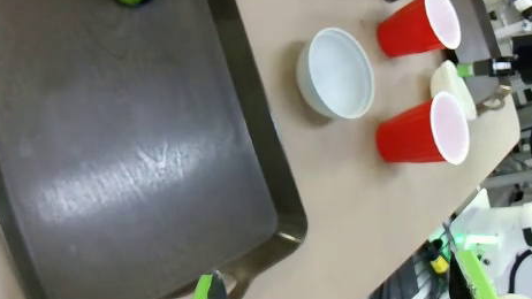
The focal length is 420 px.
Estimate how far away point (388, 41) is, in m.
0.644
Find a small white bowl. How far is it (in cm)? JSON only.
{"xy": [335, 81], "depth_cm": 55.6}
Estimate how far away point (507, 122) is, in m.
1.059
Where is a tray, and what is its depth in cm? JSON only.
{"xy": [133, 161], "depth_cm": 36.1}
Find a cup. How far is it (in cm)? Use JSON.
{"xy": [430, 132], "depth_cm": 50.7}
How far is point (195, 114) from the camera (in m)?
0.418
